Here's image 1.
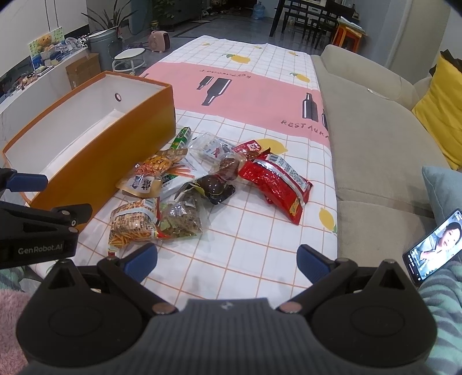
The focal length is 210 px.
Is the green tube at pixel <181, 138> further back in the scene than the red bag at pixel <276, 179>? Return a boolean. true
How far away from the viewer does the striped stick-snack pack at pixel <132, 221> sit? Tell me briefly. 24.4 centimeters from the camera.
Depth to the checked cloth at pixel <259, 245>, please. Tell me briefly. 29.8 centimeters, roughly.
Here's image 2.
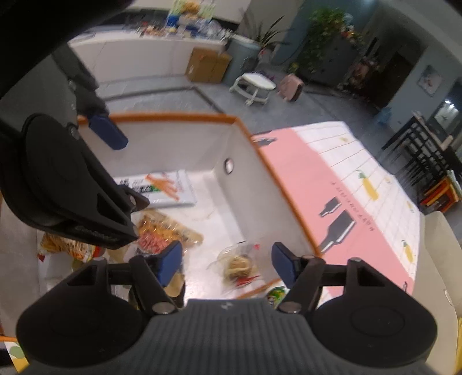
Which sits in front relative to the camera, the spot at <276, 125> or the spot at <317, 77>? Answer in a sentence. Pretty sure it's the spot at <276, 125>.
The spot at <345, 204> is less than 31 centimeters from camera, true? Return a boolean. false
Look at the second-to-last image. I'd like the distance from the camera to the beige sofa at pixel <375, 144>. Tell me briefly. About 47.7 centimeters.
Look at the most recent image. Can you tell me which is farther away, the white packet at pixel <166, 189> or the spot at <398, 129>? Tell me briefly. The spot at <398, 129>.
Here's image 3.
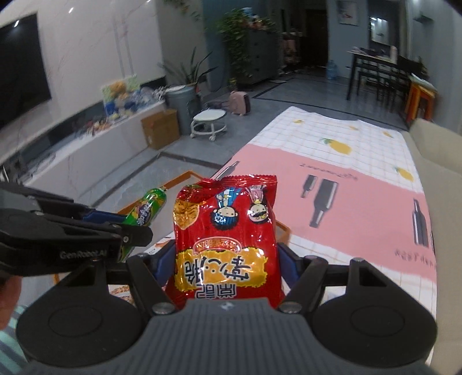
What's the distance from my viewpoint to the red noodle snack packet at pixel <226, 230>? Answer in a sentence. I'd say 12.8 centimeters.
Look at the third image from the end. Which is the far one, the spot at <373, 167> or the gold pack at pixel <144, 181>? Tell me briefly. Looks like the spot at <373, 167>.
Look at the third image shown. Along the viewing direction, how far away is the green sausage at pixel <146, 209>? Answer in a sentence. I'd estimate 19.3 centimeters.
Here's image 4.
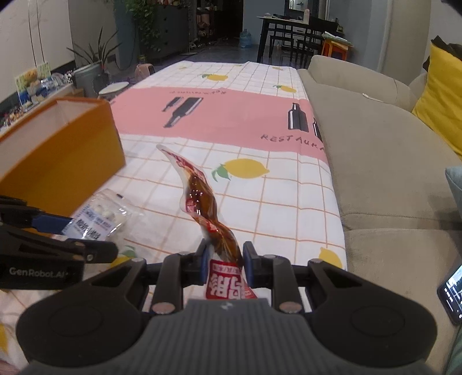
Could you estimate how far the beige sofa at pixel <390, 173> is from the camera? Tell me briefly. Depth: 33.2 centimeters.
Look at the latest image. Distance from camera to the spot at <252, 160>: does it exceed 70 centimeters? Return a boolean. false
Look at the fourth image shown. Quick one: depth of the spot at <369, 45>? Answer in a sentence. It's 145.2 centimeters away.
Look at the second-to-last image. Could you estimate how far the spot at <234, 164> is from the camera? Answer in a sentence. It's 59.0 centimeters away.
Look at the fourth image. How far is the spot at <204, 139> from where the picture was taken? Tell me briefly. 37.0 centimeters from the camera.
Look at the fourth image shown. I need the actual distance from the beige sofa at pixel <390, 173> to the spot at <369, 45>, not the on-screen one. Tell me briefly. 218.9 centimeters
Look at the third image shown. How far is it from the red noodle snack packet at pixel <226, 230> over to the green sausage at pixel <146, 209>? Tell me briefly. Around 10.1 centimeters.
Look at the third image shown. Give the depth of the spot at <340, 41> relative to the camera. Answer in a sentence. Its depth is about 312.5 centimeters.
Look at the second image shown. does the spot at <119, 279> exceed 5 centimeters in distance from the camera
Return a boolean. true
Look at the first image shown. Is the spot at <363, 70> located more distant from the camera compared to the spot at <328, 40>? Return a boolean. false
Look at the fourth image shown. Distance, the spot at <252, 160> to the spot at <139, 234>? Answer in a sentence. My estimate is 19.7 centimeters.
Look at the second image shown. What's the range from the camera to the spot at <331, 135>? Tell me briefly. Maybe 67.1 centimeters.
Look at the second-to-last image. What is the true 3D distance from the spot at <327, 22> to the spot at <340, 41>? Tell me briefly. roughly 49.0 centimeters
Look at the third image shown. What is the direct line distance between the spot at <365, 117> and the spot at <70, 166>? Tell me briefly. About 279.1 centimeters.
